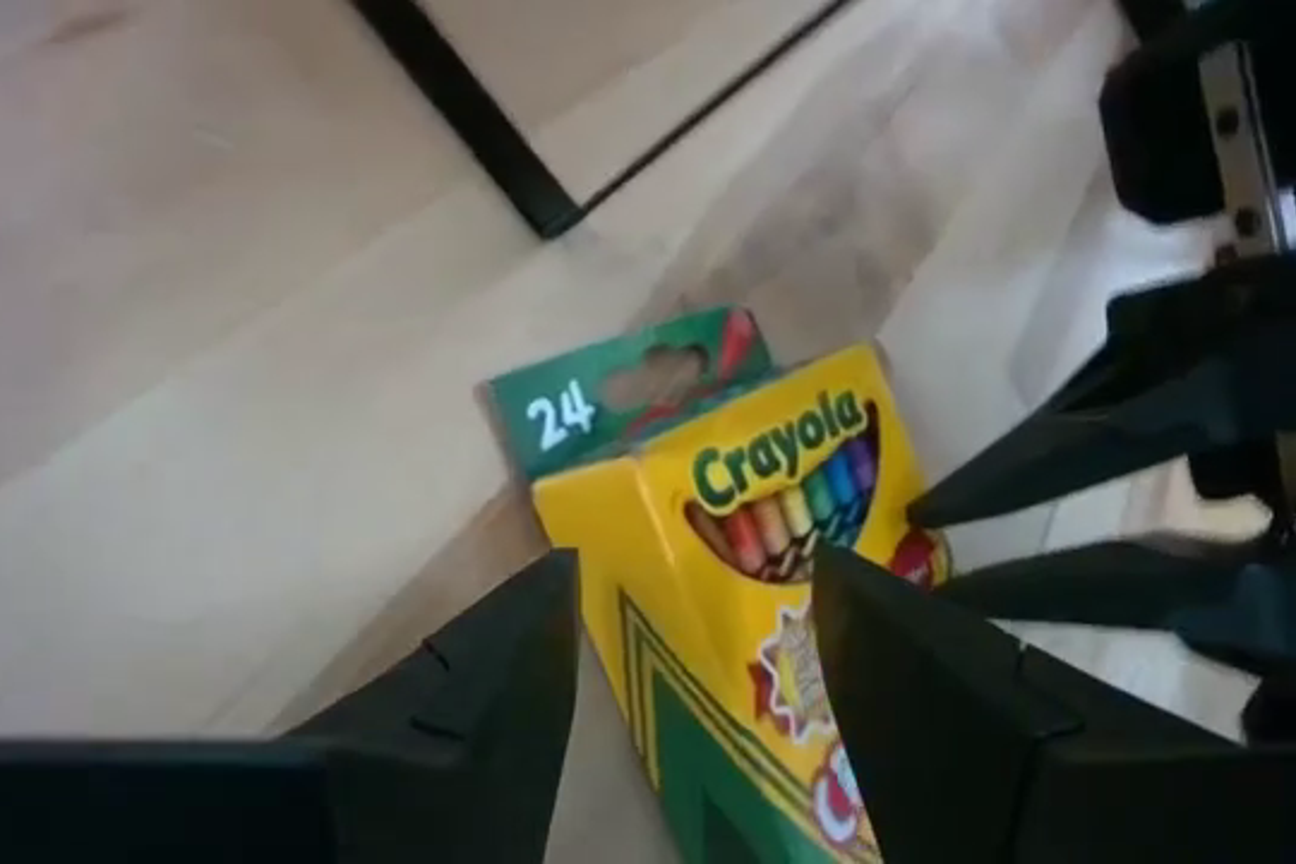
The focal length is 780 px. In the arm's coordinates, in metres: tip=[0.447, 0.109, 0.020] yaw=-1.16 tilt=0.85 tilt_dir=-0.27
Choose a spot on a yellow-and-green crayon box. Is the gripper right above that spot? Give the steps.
Yellow-and-green crayon box: at (699, 483)
Spot straight below the gripper: (664, 580)
Gap right in the image ~ 0.006 m
Gap up in the image ~ 0.015 m
Image right, in the arm's axes = (cos(yaw), sin(yaw)) = (cos(-1.16), sin(-1.16)) = (0.399, -0.917)
Image up, in the arm's axes = (-sin(yaw), cos(yaw)) = (0.917, 0.399)
Move = gap right * image right + gap up * image up = 0.006 * (0.399, -0.917) + 0.015 * (0.917, 0.399) = (0.016, 0.000) m
New position = tip + move = (0.447, 0.109) + (0.016, 0.000) = (0.463, 0.109) m
Length of the move = sqrt(0.016**2 + 0.000**2) = 0.016 m
Lined up (within 0.02 m)? 0.016 < 0.02, so yes
